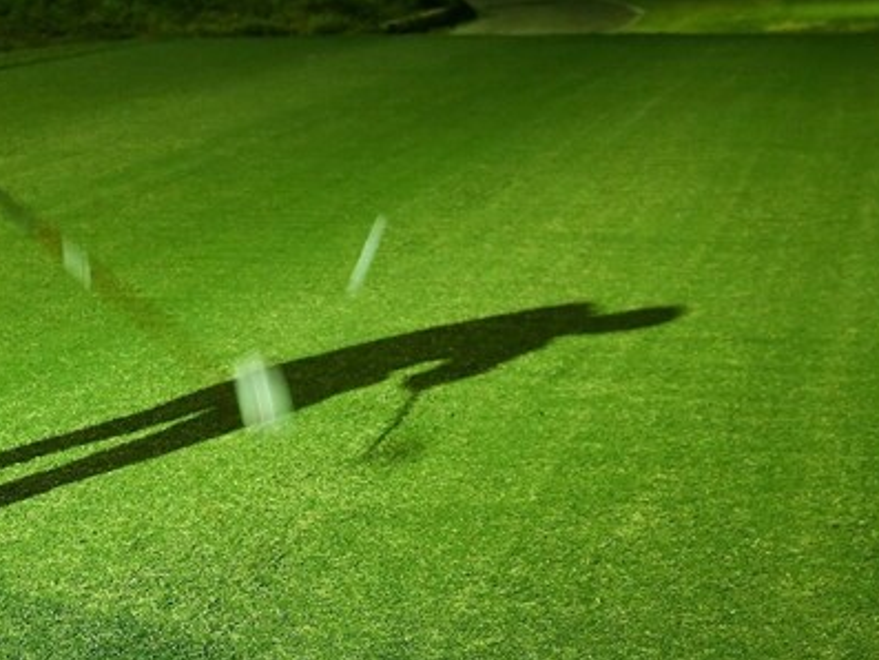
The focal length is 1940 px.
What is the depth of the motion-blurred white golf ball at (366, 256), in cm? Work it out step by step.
Endpoints: (384, 216), (350, 296)
Physical size ~ 40.0 cm
Size in pixels = sqrt((384 - 350)**2 + (296 - 216)**2) = 87 px
Distance from the camera = focal length * physical size / size in pixels = 1940 * 40.0 / 87 = 892.0 cm
